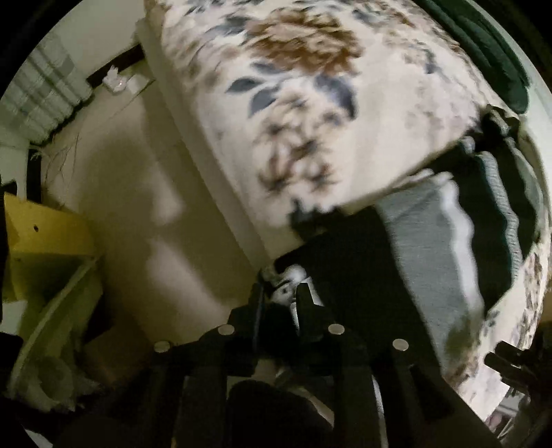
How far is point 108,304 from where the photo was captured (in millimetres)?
485

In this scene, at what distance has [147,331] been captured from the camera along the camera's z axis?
0.492 meters

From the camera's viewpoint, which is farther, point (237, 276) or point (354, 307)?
point (237, 276)

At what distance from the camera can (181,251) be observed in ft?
1.660

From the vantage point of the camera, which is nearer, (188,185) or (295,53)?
(295,53)

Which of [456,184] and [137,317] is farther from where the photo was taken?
[137,317]

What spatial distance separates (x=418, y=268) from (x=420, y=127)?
0.149m

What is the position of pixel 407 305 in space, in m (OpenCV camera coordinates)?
(0.097, 0.054, 0.130)

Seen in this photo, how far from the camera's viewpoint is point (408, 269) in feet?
0.441

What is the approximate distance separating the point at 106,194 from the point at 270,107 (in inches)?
26.37

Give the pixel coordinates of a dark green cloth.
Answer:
[490,52]

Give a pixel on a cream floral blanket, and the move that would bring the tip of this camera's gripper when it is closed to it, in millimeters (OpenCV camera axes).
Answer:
(311, 114), offset (29, -133, 24)

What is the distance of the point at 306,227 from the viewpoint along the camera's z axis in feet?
0.536

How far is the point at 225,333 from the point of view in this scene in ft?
0.260

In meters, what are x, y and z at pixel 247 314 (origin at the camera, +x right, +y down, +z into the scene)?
(-0.014, 0.039, 0.095)

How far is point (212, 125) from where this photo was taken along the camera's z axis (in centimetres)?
18.4

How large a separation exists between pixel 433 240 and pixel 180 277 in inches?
20.86

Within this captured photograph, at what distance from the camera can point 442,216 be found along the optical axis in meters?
0.136

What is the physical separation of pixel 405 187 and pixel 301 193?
9.3 cm

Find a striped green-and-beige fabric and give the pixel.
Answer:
(41, 93)
